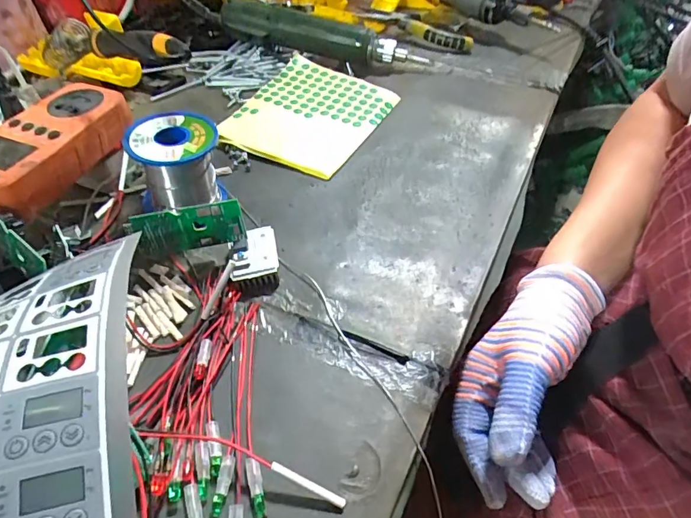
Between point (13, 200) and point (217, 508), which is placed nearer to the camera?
point (217, 508)

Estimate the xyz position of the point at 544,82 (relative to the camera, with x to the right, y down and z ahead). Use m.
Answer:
(0.219, -0.194, 0.510)

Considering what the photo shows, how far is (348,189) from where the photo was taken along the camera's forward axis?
38.5 cm

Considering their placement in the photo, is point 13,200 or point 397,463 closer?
point 397,463

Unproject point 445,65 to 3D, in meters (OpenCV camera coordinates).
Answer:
(0.117, -0.227, 0.539)

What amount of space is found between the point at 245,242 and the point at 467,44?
415mm

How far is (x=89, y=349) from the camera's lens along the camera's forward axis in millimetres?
206

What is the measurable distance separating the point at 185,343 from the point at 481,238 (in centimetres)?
22.4

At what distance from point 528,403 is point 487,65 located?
422 mm

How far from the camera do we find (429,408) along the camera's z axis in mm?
263

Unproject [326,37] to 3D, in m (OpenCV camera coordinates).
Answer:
(-0.022, -0.252, 0.520)

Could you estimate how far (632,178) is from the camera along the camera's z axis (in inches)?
13.17

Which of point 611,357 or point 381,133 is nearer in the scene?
point 611,357

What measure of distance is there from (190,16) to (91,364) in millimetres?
513

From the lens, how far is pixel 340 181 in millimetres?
392

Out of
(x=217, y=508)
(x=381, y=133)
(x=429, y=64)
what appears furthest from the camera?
(x=429, y=64)

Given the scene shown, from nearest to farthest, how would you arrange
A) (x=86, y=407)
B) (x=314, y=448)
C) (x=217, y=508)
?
(x=86, y=407), (x=217, y=508), (x=314, y=448)

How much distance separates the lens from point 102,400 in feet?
0.641

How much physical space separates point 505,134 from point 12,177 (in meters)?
0.407

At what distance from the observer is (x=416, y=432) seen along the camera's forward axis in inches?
9.97

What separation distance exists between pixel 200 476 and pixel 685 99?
0.394 meters

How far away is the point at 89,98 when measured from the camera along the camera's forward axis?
358 millimetres

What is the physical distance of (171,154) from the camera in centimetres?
31.7
